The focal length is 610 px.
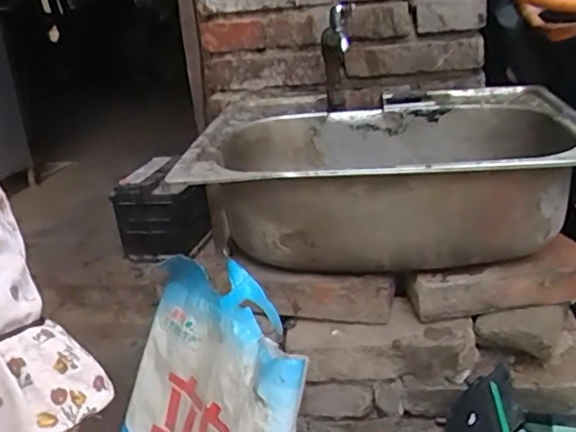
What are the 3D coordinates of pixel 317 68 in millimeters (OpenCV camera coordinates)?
(51, -251, 1033)

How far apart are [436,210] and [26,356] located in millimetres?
561

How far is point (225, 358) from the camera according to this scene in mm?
651

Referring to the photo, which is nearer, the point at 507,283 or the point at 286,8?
the point at 507,283

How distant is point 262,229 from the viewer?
30.02 inches

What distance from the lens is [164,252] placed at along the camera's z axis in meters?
1.34

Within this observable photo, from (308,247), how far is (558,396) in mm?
355

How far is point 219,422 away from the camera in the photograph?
2.089 ft

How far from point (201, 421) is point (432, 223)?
13.79 inches

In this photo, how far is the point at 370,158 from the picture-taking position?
96.8cm

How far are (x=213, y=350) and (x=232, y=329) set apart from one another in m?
0.05

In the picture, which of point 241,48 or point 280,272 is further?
point 241,48

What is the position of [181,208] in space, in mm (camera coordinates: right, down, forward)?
(-231, -16, 1327)

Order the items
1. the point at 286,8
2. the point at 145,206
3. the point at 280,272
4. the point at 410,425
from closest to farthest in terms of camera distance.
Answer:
the point at 410,425 < the point at 280,272 < the point at 286,8 < the point at 145,206

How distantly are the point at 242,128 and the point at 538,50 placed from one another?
552mm

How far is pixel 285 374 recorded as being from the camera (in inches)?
21.12

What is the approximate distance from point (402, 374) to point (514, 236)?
0.22 m

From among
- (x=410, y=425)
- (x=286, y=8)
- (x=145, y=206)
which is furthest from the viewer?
(x=145, y=206)

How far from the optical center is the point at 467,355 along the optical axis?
0.75 meters

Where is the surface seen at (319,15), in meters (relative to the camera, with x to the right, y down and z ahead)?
(0.052, -0.333, 1.007)

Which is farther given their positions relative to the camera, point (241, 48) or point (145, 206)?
point (145, 206)

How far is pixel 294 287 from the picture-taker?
0.80m

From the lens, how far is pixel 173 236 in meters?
1.30
